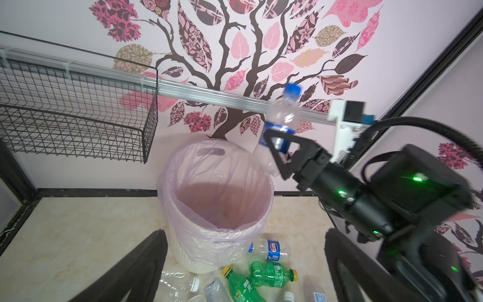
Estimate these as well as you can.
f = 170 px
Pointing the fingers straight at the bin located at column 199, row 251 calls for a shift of 8 centimeters left and 23 centimeters down.
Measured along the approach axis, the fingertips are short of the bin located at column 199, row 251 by 14 centimeters.
